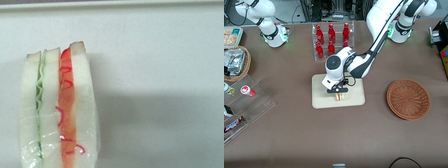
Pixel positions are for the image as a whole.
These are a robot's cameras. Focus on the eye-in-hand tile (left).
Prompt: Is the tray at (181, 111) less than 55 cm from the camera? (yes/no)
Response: Yes.

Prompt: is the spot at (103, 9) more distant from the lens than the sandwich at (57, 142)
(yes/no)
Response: Yes.

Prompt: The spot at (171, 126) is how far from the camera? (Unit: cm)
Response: ~25.2 cm.

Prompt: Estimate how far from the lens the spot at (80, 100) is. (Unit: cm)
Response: ~15.6 cm.

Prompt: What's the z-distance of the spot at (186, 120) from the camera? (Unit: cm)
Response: ~25.3 cm.

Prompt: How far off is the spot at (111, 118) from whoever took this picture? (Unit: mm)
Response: ~246 mm.

